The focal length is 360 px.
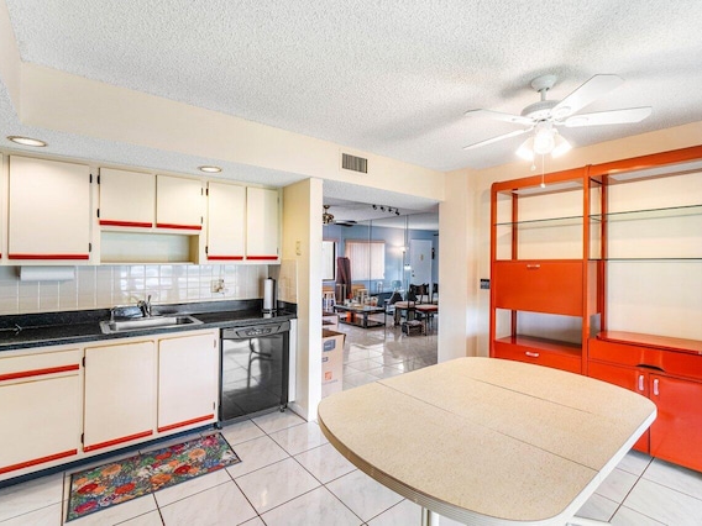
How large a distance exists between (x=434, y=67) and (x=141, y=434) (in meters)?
3.22

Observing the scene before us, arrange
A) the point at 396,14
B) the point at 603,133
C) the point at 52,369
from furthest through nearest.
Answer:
the point at 603,133, the point at 52,369, the point at 396,14

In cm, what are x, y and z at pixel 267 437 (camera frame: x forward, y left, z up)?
(300, 68, -145)

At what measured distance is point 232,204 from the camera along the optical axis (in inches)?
135

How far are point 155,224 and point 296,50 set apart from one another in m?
1.97

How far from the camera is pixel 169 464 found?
2.61 metres

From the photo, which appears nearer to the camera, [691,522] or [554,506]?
[554,506]

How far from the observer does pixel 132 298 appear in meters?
3.25

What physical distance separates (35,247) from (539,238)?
4.25m

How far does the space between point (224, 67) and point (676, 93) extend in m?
2.78

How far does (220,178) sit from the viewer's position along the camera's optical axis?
334 centimetres

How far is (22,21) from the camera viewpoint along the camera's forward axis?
1723mm

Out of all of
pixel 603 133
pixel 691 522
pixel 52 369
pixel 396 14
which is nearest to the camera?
pixel 396 14

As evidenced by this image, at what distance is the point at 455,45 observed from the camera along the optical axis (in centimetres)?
179

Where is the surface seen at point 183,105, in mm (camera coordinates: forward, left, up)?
(2554, 1161, 1097)

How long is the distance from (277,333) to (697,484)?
327 centimetres

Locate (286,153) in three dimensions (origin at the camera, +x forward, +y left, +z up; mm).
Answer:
(3043, 539, 918)

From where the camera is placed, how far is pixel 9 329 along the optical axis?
2.73 meters

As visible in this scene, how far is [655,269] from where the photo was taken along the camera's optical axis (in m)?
2.84

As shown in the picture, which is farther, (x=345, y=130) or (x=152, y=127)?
(x=345, y=130)

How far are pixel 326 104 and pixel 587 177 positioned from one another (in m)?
2.19

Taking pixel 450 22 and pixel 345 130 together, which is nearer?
pixel 450 22

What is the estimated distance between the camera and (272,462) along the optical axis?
263cm
